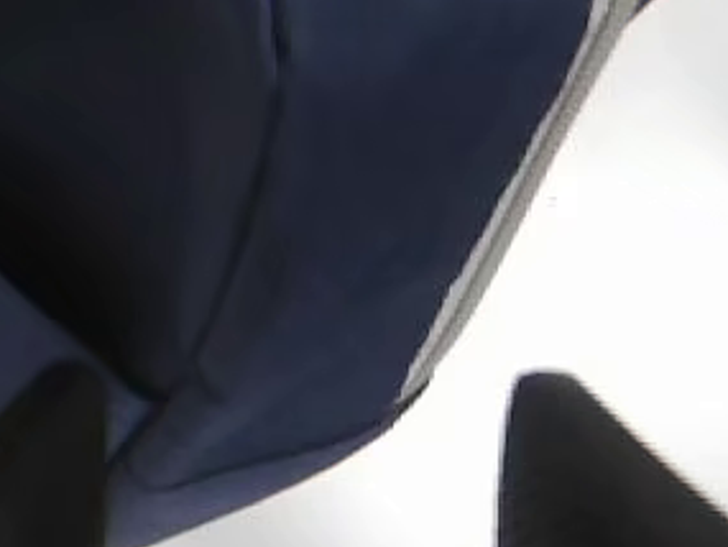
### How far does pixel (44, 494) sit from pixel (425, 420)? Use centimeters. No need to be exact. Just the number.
31

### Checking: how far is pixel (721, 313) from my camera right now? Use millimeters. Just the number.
460

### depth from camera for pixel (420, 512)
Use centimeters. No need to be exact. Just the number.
40

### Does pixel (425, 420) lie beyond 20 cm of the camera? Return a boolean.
true

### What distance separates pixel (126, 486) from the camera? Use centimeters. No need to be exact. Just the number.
18

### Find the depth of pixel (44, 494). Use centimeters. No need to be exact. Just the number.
9

